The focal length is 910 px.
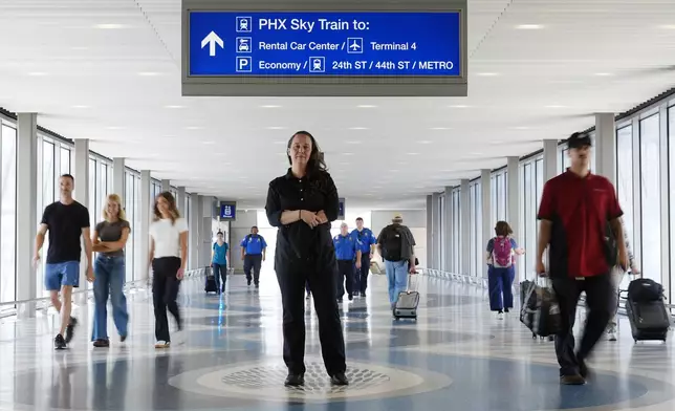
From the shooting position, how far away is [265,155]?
2605 cm

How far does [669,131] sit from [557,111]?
7.20ft

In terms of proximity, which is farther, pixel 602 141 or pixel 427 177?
pixel 427 177

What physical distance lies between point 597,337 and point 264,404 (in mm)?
2438

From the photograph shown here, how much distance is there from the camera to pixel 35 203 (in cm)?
1752

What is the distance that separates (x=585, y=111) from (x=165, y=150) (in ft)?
39.9

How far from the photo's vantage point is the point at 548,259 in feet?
22.4

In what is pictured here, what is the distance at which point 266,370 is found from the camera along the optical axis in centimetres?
758

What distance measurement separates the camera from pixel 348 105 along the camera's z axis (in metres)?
16.7

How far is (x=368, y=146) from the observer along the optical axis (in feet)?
78.1

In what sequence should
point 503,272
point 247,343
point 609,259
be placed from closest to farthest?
point 609,259
point 247,343
point 503,272

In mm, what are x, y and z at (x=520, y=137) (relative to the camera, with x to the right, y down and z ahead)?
(4501, -1664, 22359)

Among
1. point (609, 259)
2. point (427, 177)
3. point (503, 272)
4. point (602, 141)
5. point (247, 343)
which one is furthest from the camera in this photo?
point (427, 177)

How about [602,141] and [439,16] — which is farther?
[602,141]

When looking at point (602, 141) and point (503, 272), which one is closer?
point (503, 272)

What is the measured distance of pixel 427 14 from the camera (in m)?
8.30

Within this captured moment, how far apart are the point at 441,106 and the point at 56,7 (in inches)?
343

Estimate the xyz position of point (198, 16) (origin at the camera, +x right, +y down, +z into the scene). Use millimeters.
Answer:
(-1257, -1713, 8227)

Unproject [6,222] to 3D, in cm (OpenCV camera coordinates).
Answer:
(-689, 36, 1894)

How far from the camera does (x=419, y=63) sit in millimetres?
8242

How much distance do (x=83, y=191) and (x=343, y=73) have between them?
1473 centimetres

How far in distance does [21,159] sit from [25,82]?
135 inches

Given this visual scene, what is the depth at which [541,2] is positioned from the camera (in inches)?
376
